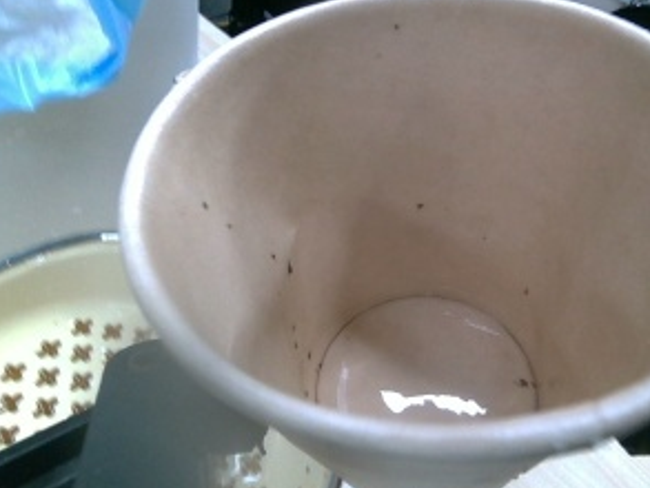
Next, the distance between point <107, 336> and point <134, 72>. I need it in centimeters. Answer in JSON. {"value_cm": 10.3}
With point <107, 336> as zero, what's the depth of point <631, 9>? I need it in centimeters. Answer in JSON. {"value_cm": 46.8}
what is distance of point <78, 9> to the camera
I need it in centimeters. Answer in JSON. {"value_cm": 14.5}
Between point <631, 9> and point <9, 413>, how far is it? I need it in centimeters. Answer in JSON. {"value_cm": 84.8}
